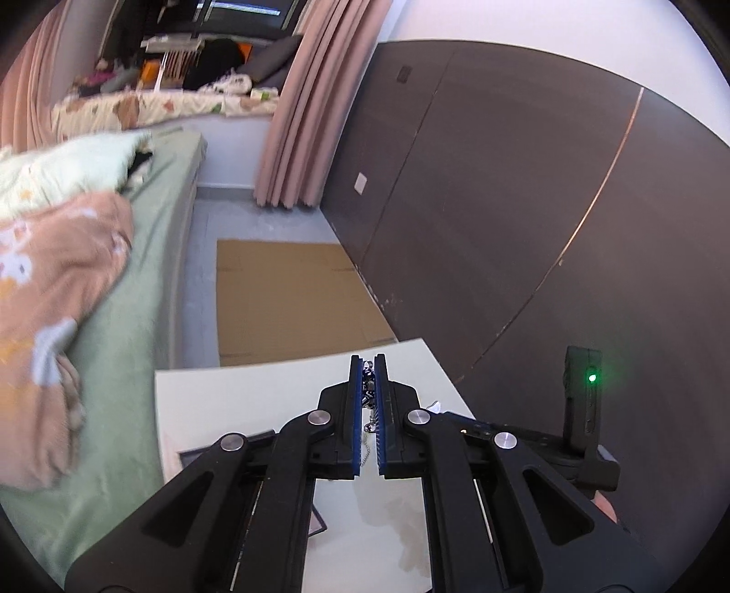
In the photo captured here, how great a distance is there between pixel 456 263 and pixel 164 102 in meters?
1.672

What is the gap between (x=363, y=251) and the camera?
1.381 metres

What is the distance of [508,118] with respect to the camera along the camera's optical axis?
2.146 feet

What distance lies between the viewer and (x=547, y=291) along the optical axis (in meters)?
0.616

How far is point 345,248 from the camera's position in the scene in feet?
5.059

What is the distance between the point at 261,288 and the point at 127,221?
71.6 centimetres

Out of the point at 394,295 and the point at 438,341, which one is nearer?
the point at 438,341

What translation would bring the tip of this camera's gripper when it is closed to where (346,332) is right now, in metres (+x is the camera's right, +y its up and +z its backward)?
(-0.073, -0.121, -0.962)

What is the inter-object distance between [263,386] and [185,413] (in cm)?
11.2

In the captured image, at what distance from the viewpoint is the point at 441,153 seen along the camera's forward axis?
90.7 centimetres

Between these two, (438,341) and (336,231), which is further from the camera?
(336,231)

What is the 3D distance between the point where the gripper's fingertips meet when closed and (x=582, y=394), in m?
0.158

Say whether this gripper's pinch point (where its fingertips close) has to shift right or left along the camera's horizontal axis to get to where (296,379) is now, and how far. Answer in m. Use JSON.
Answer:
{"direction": "left", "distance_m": 0.094}

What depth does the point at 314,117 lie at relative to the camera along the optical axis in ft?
4.247

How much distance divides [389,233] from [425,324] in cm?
42.6

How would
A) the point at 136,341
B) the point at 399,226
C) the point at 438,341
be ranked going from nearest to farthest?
the point at 136,341
the point at 438,341
the point at 399,226

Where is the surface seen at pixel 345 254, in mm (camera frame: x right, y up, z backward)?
(-107, 212, -1522)

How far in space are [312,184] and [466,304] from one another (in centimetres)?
124.1

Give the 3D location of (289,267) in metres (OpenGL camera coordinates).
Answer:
(-0.352, 0.117, -1.271)

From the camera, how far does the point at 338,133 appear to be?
57.77 inches

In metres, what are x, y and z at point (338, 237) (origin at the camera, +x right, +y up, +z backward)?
(-0.152, 0.325, -1.614)

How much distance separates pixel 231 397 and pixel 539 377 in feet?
2.355

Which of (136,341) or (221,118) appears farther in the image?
(221,118)

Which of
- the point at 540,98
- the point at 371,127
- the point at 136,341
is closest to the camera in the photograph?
the point at 136,341

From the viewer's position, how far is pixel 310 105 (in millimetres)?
1241

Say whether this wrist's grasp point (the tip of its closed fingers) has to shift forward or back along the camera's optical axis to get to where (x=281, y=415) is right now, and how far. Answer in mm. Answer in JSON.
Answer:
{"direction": "forward", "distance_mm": 186}

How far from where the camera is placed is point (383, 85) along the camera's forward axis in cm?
117.7
